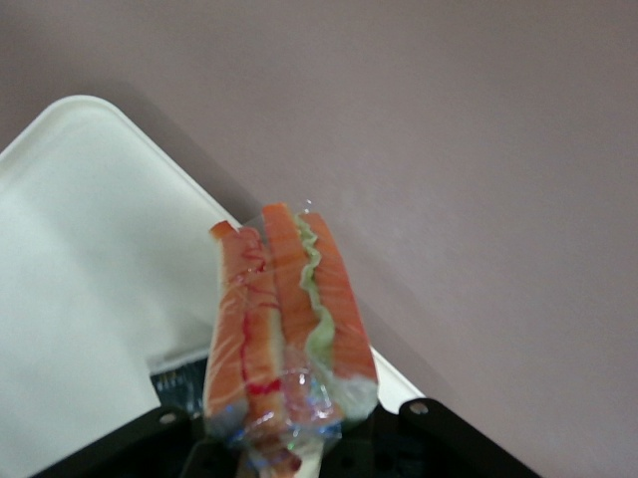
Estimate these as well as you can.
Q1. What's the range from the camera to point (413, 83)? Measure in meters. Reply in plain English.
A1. By my estimate, point (413, 83) is 0.297 m from the camera.

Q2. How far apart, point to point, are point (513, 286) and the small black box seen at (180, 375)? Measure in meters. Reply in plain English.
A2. The estimated distance from the small black box seen at (180, 375) to point (513, 286) is 0.262 m.

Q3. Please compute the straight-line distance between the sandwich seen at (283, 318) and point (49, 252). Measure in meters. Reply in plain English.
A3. Straight-line distance, the sandwich seen at (283, 318) to point (49, 252): 0.253 m.

